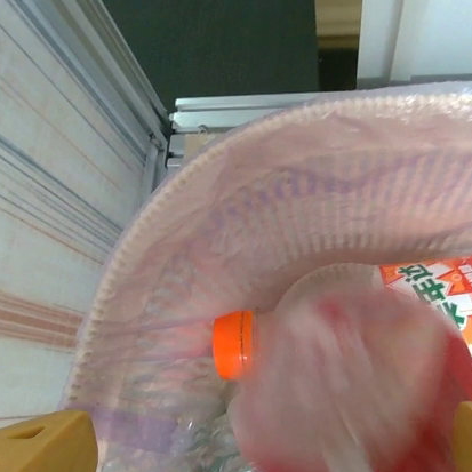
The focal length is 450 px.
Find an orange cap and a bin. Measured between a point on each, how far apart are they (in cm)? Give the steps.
Orange cap: at (233, 342), depth ≈ 18.4 cm
Bin: at (190, 208), depth ≈ 13.5 cm
Difference across the image ≈ 5.0 cm
Depth difference = 18.4 − 13.5 = 4.9 cm
Straight-line distance = √(difference across the image² + depth difference²) = √(5.0² + 4.9²) = 7.0 cm
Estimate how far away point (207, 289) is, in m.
0.17
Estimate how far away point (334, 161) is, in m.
0.15
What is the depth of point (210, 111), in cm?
50.0
